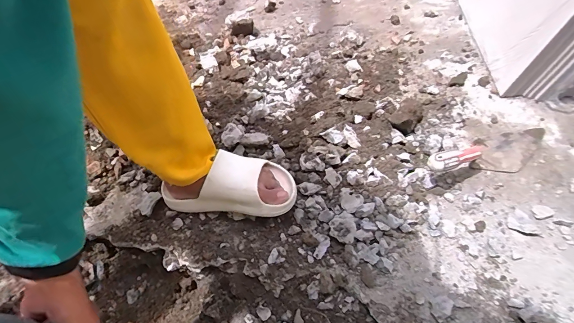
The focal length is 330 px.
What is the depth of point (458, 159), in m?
0.57
